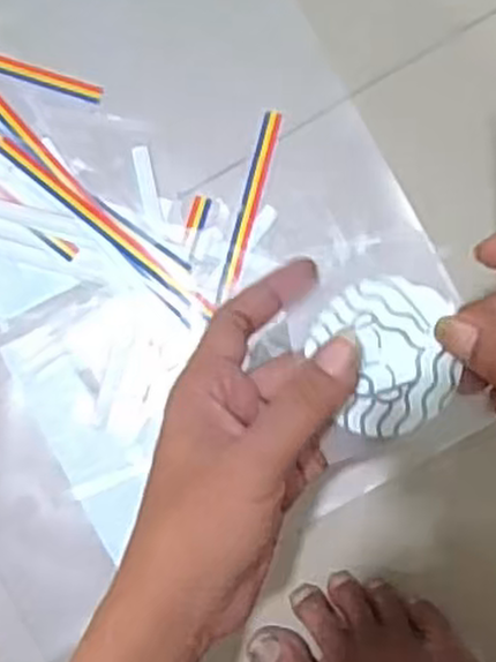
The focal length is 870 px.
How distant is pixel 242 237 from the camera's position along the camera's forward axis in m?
0.534

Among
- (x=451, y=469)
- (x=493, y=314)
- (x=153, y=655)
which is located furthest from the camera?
(x=451, y=469)

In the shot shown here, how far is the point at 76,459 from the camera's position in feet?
1.720

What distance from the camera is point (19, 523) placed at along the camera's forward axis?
0.518m

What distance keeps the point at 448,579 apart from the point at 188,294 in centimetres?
23.3

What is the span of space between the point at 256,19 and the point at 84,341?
0.221m

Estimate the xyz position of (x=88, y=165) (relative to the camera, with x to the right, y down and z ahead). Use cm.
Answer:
(-9.8, -10.0, 53.9)

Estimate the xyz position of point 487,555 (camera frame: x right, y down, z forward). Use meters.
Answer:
(0.145, 0.137, 0.519)

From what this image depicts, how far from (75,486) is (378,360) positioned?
0.233m

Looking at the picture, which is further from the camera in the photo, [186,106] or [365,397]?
[186,106]

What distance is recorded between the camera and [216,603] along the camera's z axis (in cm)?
35.1

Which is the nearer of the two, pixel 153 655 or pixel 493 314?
pixel 153 655

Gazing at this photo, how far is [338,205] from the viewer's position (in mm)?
534

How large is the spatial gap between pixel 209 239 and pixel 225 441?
212mm

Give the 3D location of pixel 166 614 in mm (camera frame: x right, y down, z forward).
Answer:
(-33, 114, 337)

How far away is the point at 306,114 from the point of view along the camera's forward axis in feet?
1.773

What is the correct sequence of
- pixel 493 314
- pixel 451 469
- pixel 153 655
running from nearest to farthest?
1. pixel 153 655
2. pixel 493 314
3. pixel 451 469

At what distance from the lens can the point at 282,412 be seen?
351mm

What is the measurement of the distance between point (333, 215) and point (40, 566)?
27.9 centimetres

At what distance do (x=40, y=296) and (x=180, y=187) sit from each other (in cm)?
10.9

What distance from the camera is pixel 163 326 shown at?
0.531 metres

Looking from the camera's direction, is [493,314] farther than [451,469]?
No

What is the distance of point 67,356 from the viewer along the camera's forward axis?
1.734ft
